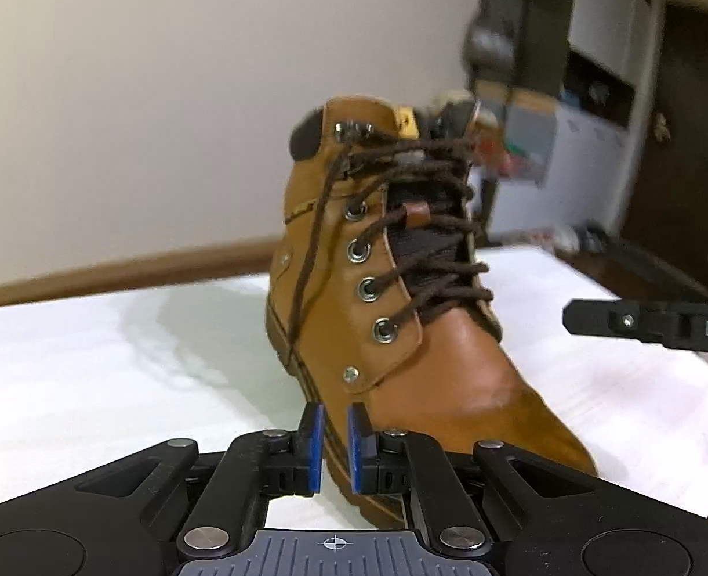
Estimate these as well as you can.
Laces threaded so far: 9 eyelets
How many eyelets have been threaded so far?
So far, 9 eyelets have been threaded.
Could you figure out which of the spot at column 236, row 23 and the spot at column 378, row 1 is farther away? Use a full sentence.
Checking the spot at column 236, row 23 against the spot at column 378, row 1, the farther from the camera turns out to be the spot at column 378, row 1.
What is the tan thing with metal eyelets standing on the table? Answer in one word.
Boot
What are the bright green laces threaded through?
The laces are dark brown, not bright green, and they go through metal eyelets.
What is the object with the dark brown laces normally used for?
Wearing on a foot
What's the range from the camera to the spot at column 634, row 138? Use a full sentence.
In this image, the depth of the spot at column 634, row 138 is roughly 3.15 metres.
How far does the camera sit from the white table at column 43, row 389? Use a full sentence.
From where the picture was taken, the white table at column 43, row 389 is about 0.27 metres away.
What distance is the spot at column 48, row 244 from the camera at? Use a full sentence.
Measured from the camera, the spot at column 48, row 244 is 1.58 metres away.
